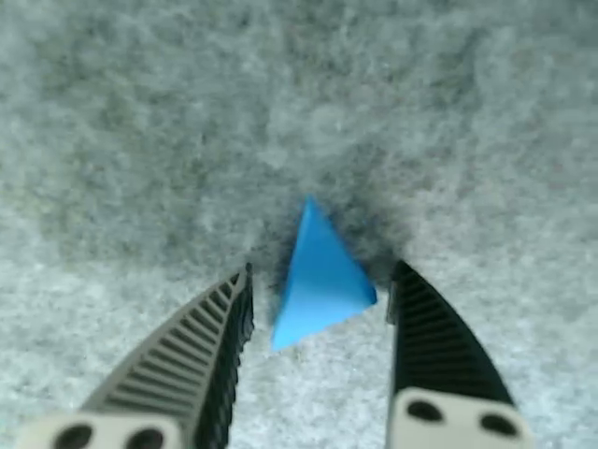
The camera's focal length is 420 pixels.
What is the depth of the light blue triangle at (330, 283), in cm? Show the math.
True size: about 2.6 cm
Endpoints: (288, 273), (377, 296)
Size in pixels = sqrt((377 - 288)^2 + (296 - 273)^2) = 92 px
Distance from the camera = focal length * true size / size in pixels = 420 * 2.6 / 92 = 11.9 cm
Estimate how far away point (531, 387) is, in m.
0.142
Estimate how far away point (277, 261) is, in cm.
12.2
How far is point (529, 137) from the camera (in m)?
0.105
